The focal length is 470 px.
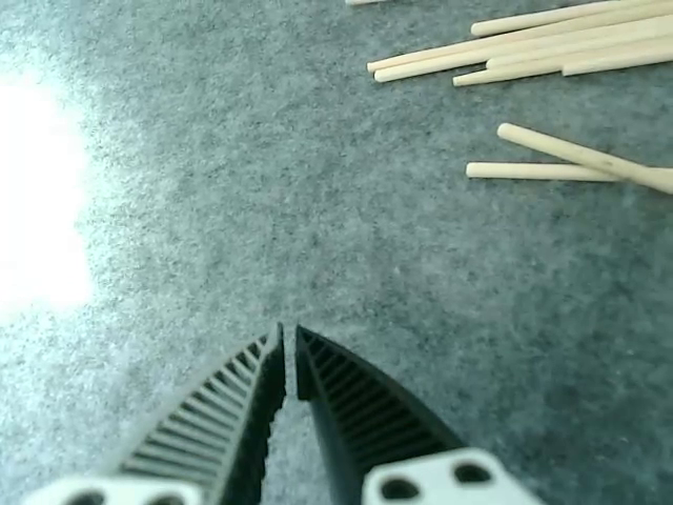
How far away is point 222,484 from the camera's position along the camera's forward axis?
2.98 inches

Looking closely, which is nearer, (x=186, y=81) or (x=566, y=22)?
(x=566, y=22)

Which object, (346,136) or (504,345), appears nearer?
(504,345)

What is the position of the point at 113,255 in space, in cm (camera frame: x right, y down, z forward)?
(-10.1, 0.1, 21.8)

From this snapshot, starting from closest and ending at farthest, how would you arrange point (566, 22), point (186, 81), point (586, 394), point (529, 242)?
point (586, 394) < point (529, 242) < point (566, 22) < point (186, 81)

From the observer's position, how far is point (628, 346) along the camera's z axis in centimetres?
14.5

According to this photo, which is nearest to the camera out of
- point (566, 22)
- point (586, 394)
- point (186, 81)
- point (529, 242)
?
point (586, 394)

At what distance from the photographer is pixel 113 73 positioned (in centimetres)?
27.1

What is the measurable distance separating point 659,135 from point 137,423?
21.7 cm

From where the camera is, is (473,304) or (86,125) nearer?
(473,304)

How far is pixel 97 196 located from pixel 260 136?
0.289 feet

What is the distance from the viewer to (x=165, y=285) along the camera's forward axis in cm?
20.3

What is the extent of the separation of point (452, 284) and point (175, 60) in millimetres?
196

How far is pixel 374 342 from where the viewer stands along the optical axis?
16.8 cm

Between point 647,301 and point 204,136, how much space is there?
194 millimetres

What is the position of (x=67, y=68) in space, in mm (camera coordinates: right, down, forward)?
(-160, -111, 286)

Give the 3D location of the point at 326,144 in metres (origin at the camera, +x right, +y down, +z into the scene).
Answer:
(-0.003, -0.048, 0.208)

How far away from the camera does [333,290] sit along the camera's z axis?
0.591 ft

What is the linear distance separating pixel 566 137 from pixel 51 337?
0.23 metres

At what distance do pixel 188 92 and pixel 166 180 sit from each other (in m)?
0.05

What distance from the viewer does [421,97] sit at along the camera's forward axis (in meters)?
0.20

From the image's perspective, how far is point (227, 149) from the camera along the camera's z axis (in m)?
0.22

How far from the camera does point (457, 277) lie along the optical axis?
16.8 cm
